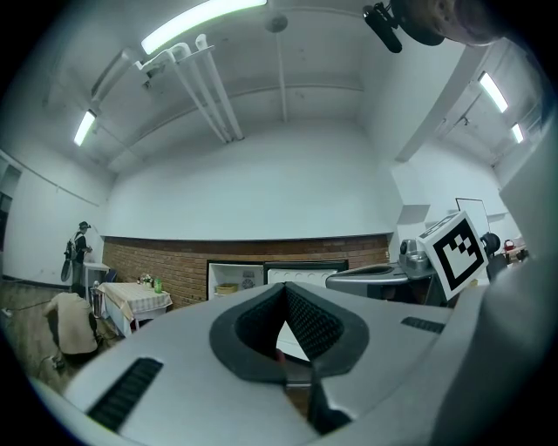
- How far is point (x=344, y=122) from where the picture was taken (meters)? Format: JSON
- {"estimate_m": 1.51}
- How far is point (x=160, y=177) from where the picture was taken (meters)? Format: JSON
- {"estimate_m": 1.66}
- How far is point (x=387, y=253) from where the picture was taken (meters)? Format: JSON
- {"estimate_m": 1.13}
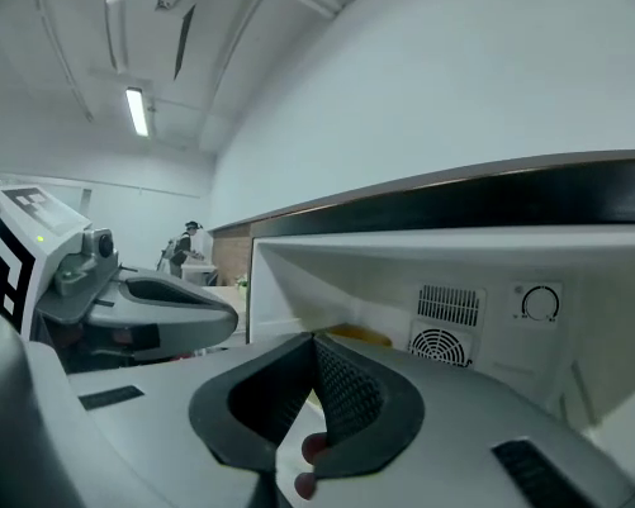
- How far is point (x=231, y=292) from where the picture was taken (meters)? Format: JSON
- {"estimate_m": 1.63}
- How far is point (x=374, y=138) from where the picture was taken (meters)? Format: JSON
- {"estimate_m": 0.59}
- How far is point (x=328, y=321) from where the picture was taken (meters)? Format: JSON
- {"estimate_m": 0.35}
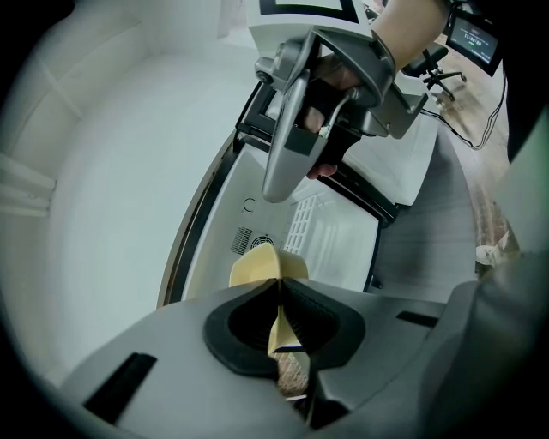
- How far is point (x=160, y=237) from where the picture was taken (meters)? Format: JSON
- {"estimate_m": 0.50}
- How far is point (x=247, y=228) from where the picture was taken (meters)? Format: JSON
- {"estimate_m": 0.43}
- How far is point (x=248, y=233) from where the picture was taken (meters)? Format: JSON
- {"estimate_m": 0.43}
